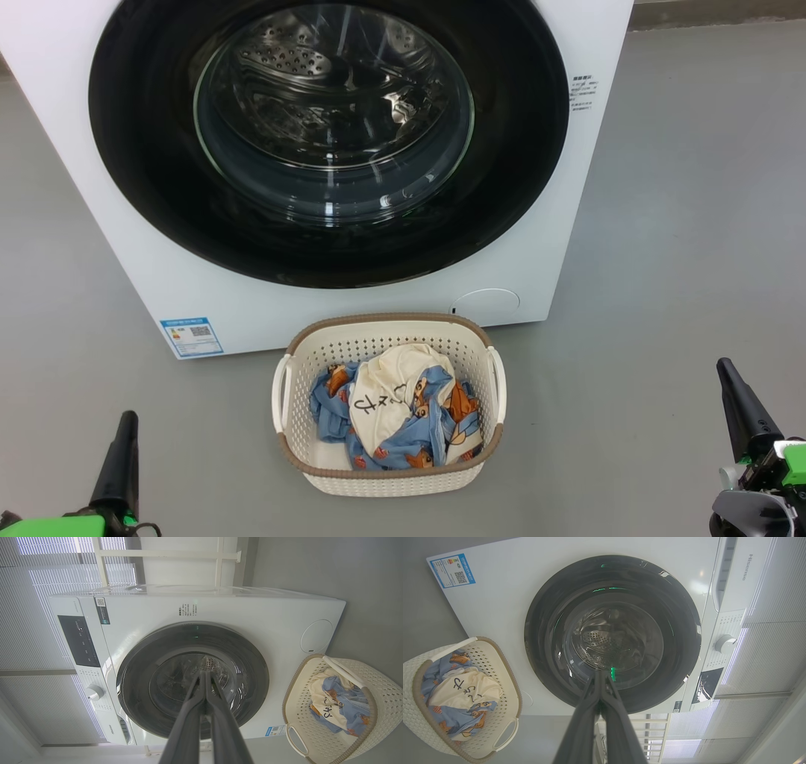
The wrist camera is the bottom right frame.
width of the dial located at (724, 643) in scene: 5 centimeters
the cream basket located at (503, 713) compared to the dial located at (724, 643), nearer: the dial
the white washing machine located at (506, 584) distance from the dial located at (724, 643): 60 centimeters
camera depth of the clothes located at (463, 695): 39 centimeters
